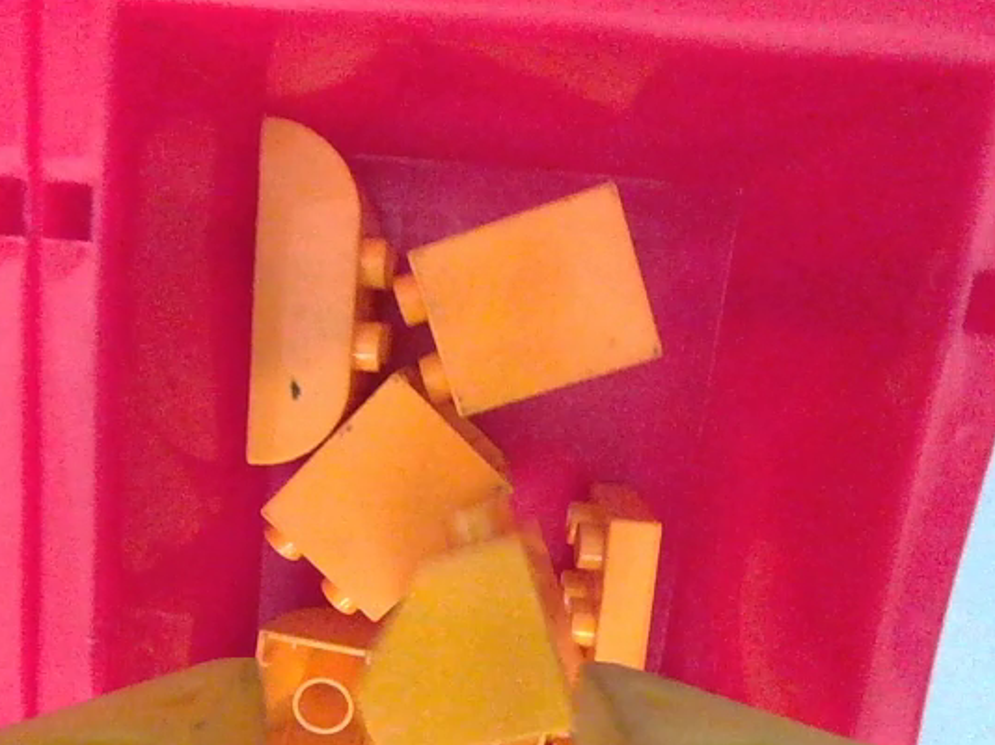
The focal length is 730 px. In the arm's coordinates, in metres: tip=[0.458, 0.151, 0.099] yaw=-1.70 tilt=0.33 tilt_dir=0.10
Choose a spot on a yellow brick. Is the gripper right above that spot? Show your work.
Yellow brick: at (457, 663)
Spot straight below the gripper: (428, 655)
Gap right in the picture ≈ 0.004 m
Gap up in the picture ≈ -0.001 m
Picture right, in the arm's axes = (cos(yaw), sin(yaw)) = (cos(-1.70), sin(-1.70)) = (-0.129, -0.992)
Picture up, in the arm's axes = (-sin(yaw), cos(yaw)) = (0.992, -0.129)
Move = gap right * picture right + gap up * picture up = 0.004 * (-0.129, -0.992) + (-0.001) * (0.992, -0.129) = (-0.002, -0.004) m
Goal = tip + move = (0.458, 0.151) + (-0.002, -0.004) = (0.456, 0.147) m
Distance to move = sqrt((-0.002)^2 + (-0.004)^2) = 0.004 m
Lined up (within 0.02 m)? 0.004 < 0.02, so yes
